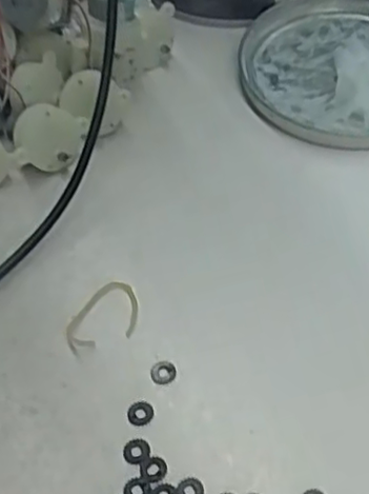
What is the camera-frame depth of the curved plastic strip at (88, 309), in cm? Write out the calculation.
Edge pixels: (65, 330), (139, 306)
Actual size across the view ≈ 3.5 cm
Apparent size = sqrt((139 - 65)^2 + (330 - 306)^2) = 78 px
Focal length ≈ 670 px
Depth = focal length * actual size / apparent size = 670 * 3.5 / 78 = 30.1 cm
